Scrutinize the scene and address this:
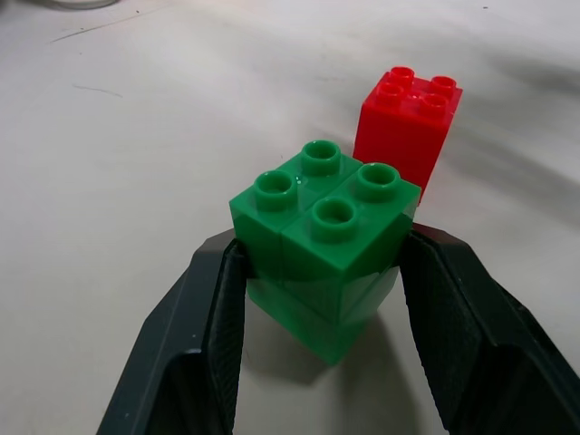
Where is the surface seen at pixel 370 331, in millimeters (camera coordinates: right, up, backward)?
(23, -32, -102)

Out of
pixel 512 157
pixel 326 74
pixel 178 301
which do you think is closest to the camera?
pixel 178 301

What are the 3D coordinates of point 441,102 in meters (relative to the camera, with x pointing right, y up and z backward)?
(0.048, 0.037, -0.112)

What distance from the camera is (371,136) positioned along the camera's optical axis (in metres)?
0.120

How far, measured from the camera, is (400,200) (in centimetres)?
8.2

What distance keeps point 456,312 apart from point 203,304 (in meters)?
0.046

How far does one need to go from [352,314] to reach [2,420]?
0.092 metres

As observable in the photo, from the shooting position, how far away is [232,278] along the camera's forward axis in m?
0.080

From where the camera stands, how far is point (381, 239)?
3.04 inches

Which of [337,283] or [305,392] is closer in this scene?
[337,283]

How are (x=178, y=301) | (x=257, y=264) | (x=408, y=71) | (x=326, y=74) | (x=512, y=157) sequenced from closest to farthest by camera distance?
1. (x=178, y=301)
2. (x=257, y=264)
3. (x=408, y=71)
4. (x=512, y=157)
5. (x=326, y=74)

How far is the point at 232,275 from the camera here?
80mm

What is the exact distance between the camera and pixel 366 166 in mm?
87

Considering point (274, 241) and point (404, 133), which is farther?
point (404, 133)

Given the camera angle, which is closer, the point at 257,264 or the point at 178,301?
the point at 178,301

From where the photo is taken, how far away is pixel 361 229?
2.96 inches

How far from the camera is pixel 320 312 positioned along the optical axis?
84mm

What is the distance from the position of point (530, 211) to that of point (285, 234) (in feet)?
0.400

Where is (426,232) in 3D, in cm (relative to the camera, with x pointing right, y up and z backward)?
(3.4, -0.3, -8.9)

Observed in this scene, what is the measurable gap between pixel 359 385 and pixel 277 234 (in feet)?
0.164

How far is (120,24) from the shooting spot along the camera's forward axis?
275mm

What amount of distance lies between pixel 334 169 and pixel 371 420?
64mm
